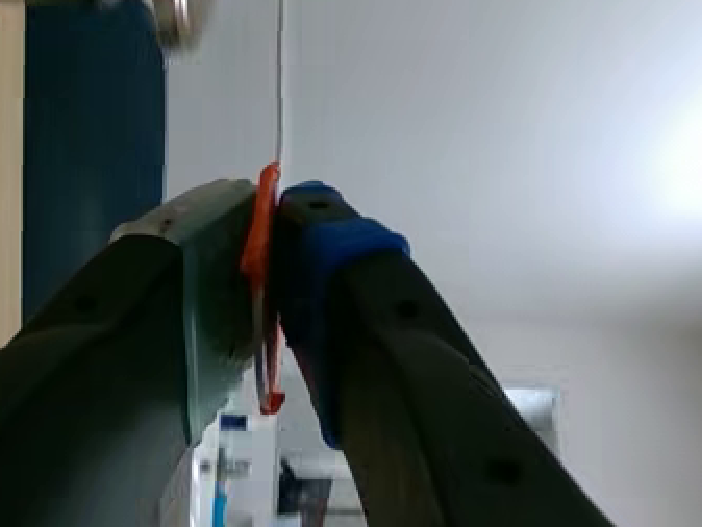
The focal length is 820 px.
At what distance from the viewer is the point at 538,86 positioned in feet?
5.185

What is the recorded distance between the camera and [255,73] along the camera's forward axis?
1579mm

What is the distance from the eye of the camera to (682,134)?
172.4 cm

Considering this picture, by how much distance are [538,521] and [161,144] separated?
22.53 inches

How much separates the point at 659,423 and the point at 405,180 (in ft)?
4.681

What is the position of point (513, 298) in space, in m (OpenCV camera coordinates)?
(0.523, 0.111, 2.655)

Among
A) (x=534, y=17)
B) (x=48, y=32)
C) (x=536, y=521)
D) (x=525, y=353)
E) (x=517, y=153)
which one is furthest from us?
(x=525, y=353)

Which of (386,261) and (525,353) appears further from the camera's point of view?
(525,353)

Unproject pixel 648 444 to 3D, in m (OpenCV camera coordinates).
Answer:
(0.989, 0.598, 2.760)

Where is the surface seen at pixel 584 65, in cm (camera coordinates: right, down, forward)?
(44.1, -37.4, 151.6)

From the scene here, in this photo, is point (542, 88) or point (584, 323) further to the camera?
point (584, 323)

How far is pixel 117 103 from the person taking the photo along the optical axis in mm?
562

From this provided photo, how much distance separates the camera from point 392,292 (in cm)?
9.6

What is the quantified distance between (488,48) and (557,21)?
5.37 inches

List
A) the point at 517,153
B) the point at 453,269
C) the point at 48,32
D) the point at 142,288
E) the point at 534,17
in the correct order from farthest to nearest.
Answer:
the point at 453,269 → the point at 517,153 → the point at 534,17 → the point at 48,32 → the point at 142,288

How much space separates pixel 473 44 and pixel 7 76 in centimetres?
112.5

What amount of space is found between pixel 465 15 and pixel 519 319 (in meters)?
1.623

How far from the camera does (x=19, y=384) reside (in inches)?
2.92

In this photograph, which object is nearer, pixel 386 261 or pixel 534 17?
pixel 386 261

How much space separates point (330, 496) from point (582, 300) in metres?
1.098

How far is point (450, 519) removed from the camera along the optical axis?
0.065m

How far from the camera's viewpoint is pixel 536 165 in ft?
6.113

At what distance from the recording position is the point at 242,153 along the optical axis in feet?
6.164
